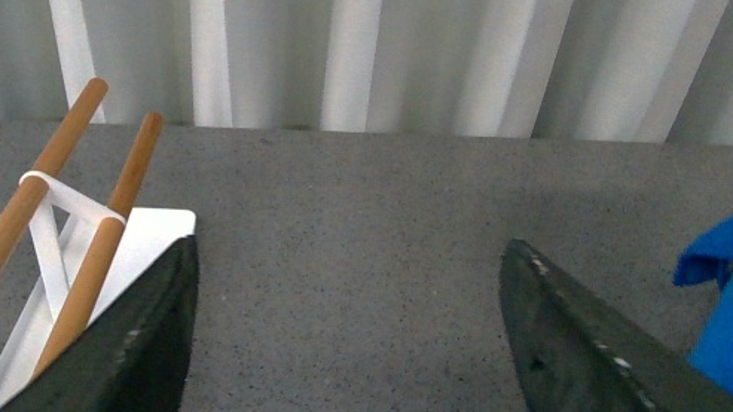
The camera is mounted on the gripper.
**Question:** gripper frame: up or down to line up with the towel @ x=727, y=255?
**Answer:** down

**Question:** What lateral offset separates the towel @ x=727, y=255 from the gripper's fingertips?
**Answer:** 10.3 inches right

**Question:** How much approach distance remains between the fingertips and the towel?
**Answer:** 7.9 inches

